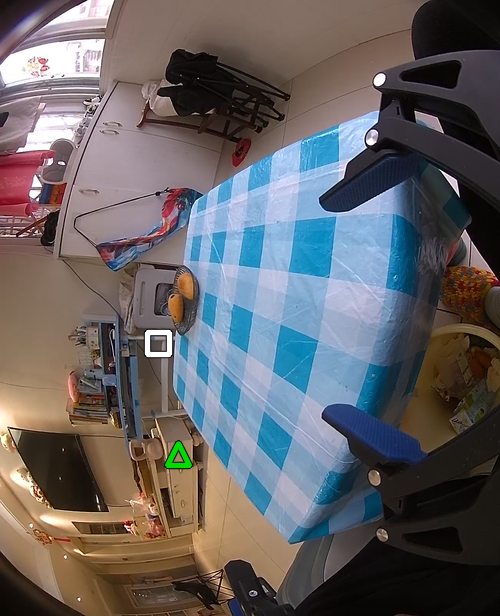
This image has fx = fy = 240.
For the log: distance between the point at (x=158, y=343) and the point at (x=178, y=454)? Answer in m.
0.82 m.
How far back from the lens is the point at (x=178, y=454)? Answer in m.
1.39 m.
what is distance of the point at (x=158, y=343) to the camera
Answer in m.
1.53 m.
